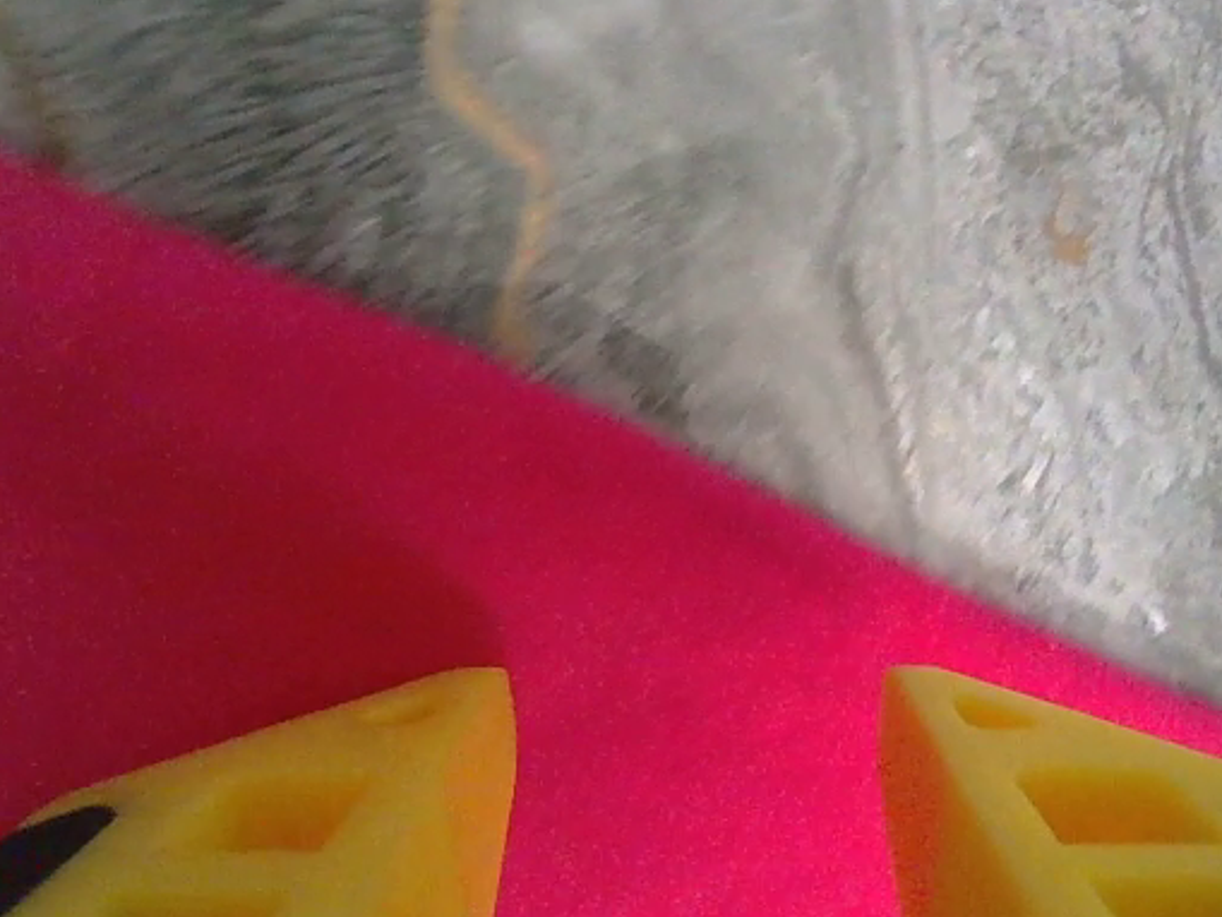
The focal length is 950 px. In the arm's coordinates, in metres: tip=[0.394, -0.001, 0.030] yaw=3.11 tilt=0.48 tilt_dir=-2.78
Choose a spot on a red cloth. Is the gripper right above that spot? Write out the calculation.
Red cloth: at (214, 502)
Spot straight below the gripper: (657, 671)
Offset right in the image ≈ -0.040 m
Offset up in the image ≈ 0.028 m
Image right, in the arm's axes = (cos(yaw), sin(yaw)) = (cos(3.11), sin(3.11)) = (-1.000, 0.032)
Image up, in the arm's axes = (-sin(yaw), cos(yaw)) = (-0.032, -1.000)
Move = offset right × image right + offset up × image up = -0.040 × (-1.000, 0.032) + 0.028 × (-0.032, -1.000) = (0.039, -0.029) m
Goal = tip + move = (0.394, -0.001) + (0.039, -0.029) = (0.433, -0.030) m
Distance to move = √(0.039² + (-0.029)²) = 0.049 m
Lined up (within 0.02 m)? 0.049 ≥ 0.02, so no
